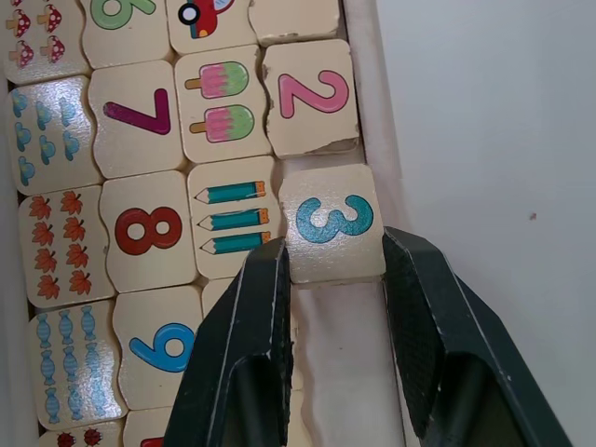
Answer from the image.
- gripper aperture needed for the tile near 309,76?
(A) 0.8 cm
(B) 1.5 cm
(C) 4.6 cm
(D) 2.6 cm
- (D) 2.6 cm
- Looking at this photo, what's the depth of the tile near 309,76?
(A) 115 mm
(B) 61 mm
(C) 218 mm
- (A) 115 mm
